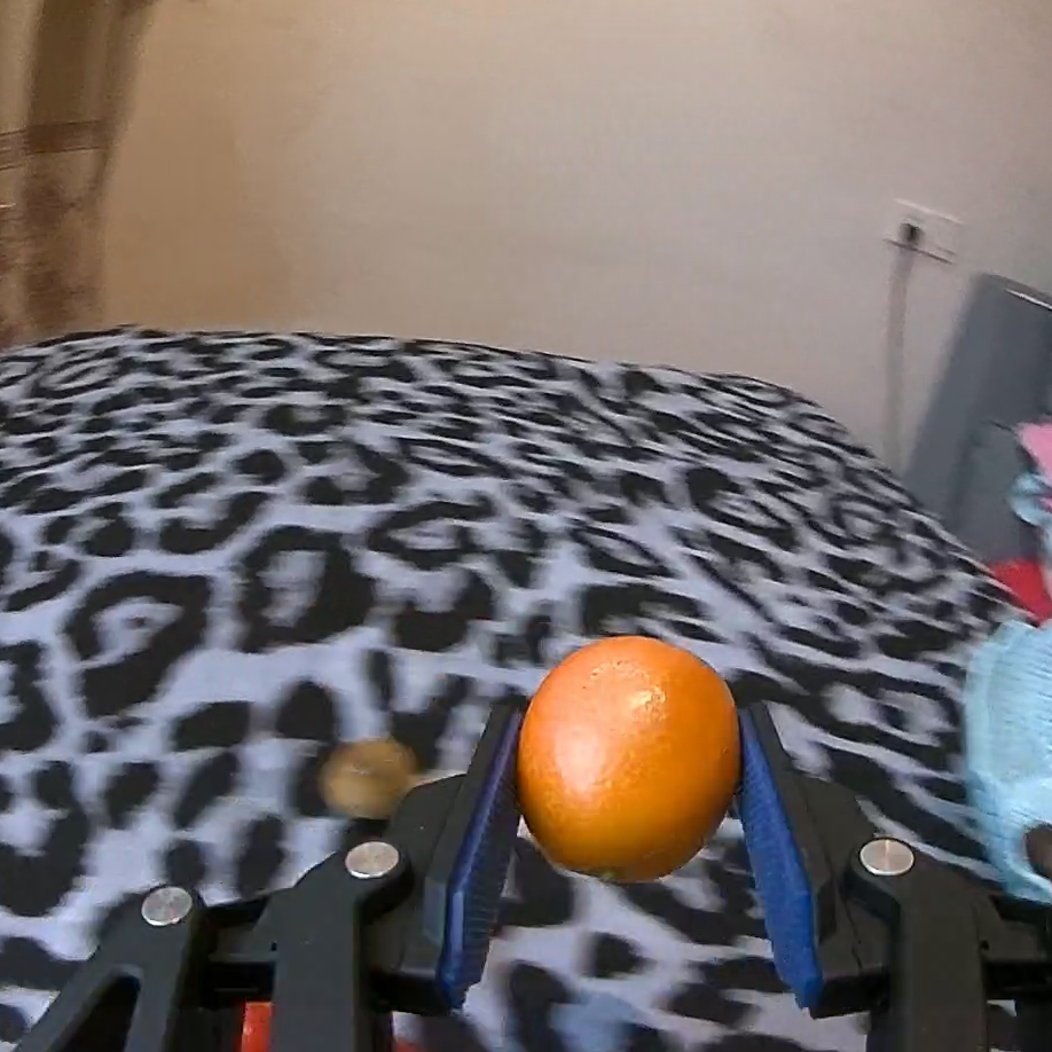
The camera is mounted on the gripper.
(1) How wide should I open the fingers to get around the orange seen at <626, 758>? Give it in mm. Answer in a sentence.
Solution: The orange seen at <626, 758> has a width of 35 mm.
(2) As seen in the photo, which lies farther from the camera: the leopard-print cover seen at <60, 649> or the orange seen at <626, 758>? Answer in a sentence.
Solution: Of the leopard-print cover seen at <60, 649> and the orange seen at <626, 758>, the more distant from the viewpoint is the leopard-print cover.
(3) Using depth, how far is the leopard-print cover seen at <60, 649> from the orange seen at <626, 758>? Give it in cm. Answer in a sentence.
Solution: The distance separating the leopard-print cover seen at <60, 649> and the orange seen at <626, 758> is roughly 25 cm.
